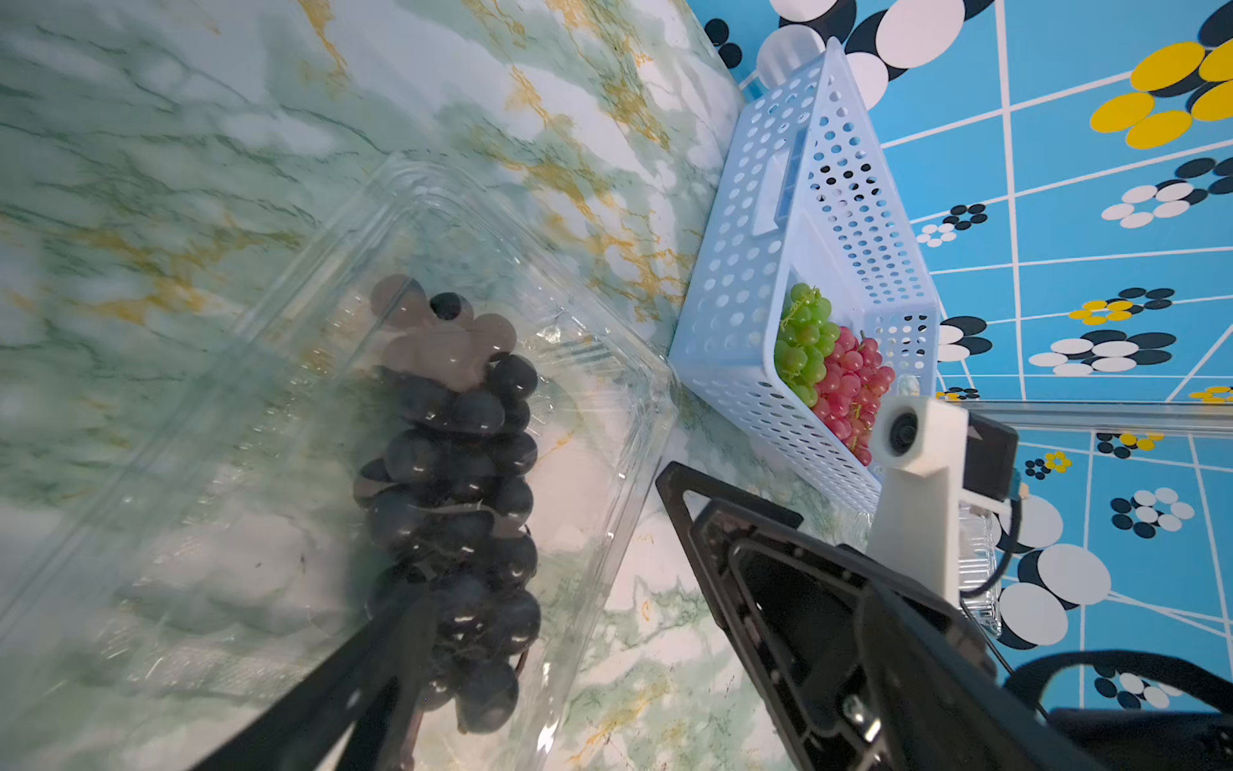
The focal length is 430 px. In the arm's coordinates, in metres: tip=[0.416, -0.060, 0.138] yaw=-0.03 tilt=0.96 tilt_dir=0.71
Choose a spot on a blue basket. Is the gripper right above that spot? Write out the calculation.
Blue basket: at (811, 119)
Spot straight below the gripper: (420, 517)
Offset right in the image ≈ 0.192 m
Offset up in the image ≈ 0.215 m
Image right, in the arm's axes = (cos(yaw), sin(yaw)) = (cos(-0.03), sin(-0.03)) = (1.000, -0.030)
Image up, in the arm's axes = (-sin(yaw), cos(yaw)) = (0.030, 1.000)
Move = offset right × image right + offset up × image up = 0.192 × (1.000, -0.030) + 0.215 × (0.030, 1.000) = (0.198, 0.209) m
Goal = tip + move = (0.416, -0.060) + (0.198, 0.209) = (0.614, 0.149) m
Length of the move = √(0.198² + 0.209²) = 0.288 m
Lined up (within 0.02 m)? 0.288 ≥ 0.02, so no
